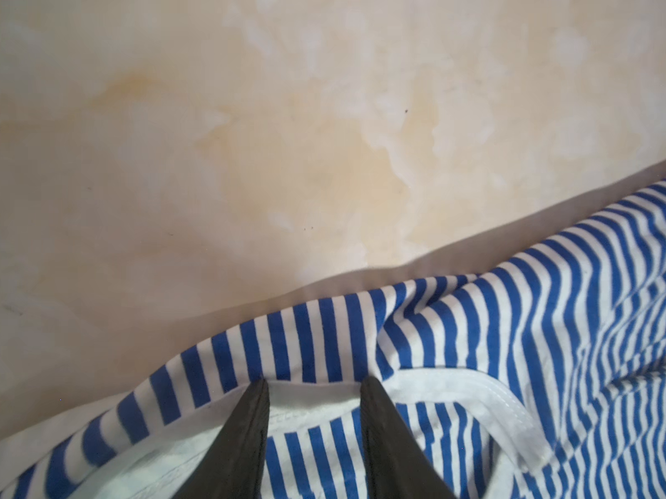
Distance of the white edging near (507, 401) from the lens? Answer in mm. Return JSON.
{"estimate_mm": 124}
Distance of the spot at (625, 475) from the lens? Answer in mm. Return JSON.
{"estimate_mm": 173}
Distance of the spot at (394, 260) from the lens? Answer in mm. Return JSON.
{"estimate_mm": 112}
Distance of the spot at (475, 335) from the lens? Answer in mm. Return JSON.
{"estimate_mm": 112}
